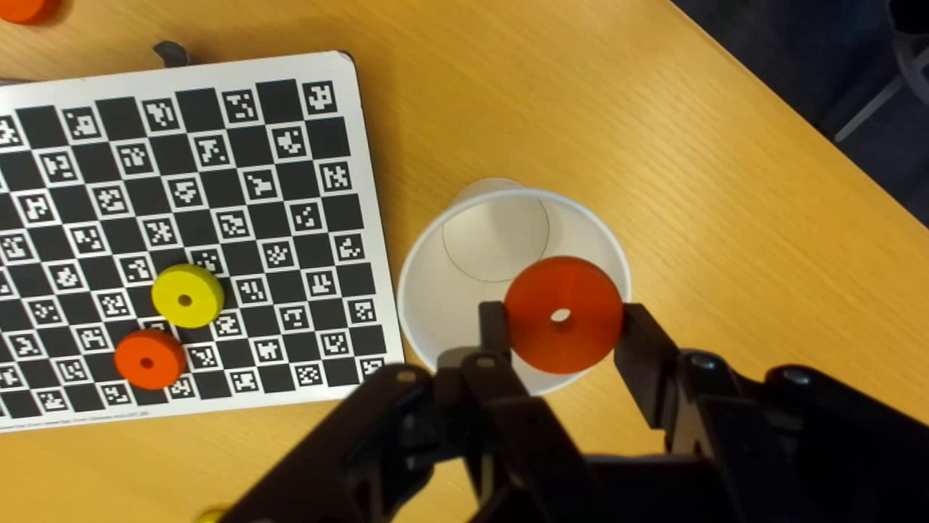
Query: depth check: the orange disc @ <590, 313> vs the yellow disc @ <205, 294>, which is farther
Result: yellow disc
